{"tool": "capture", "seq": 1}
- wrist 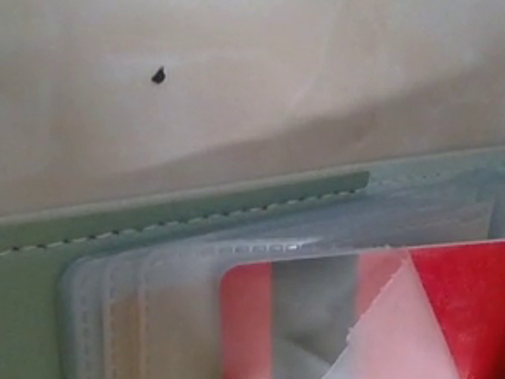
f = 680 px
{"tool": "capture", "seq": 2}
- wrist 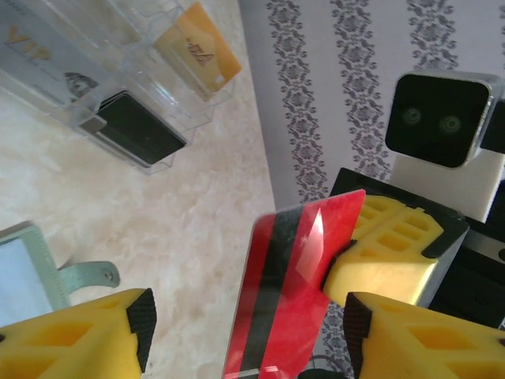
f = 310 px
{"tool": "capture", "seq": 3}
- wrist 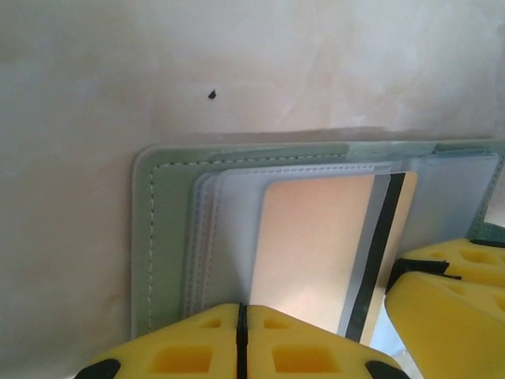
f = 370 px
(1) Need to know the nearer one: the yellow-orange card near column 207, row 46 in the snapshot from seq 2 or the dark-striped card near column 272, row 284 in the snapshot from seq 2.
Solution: dark-striped card
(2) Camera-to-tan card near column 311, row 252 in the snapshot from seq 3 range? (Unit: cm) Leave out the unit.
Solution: 10
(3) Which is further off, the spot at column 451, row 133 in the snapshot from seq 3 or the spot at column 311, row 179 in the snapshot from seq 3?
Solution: spot at column 451, row 133 in the snapshot from seq 3
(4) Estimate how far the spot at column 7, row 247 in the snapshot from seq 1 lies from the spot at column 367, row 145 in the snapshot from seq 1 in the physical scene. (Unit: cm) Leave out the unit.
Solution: 5
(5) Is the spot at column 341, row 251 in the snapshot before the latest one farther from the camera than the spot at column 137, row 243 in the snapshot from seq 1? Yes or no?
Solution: yes
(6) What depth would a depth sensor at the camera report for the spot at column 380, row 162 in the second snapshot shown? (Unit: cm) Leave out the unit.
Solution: 63
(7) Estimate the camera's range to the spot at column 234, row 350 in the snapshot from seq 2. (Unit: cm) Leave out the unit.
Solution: 9
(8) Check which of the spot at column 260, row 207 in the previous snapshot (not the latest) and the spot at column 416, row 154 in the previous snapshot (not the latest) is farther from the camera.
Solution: spot at column 260, row 207 in the previous snapshot (not the latest)
